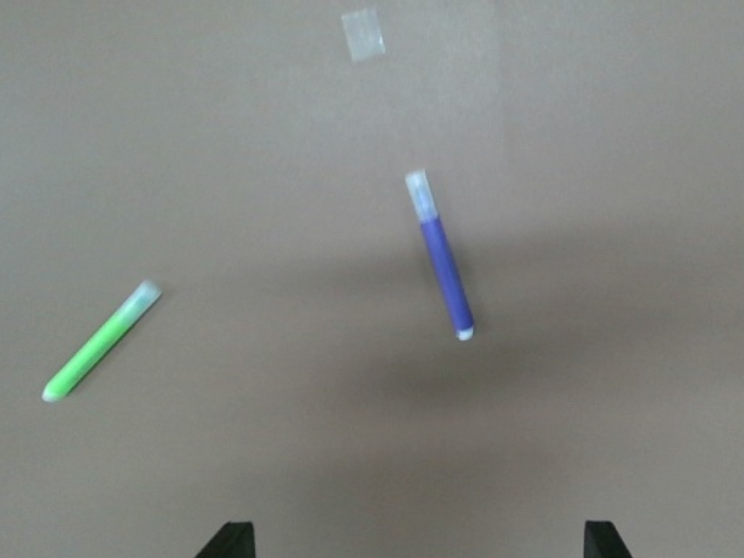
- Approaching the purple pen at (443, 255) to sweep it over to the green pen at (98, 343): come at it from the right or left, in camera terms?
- right
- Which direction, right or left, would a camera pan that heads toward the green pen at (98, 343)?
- left
